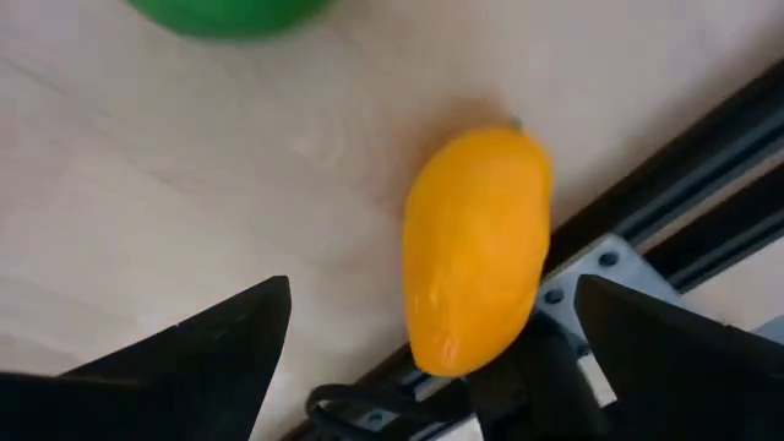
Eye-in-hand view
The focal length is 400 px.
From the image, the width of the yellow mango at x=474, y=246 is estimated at 0.058 m.
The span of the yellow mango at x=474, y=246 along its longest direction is 0.099 m.
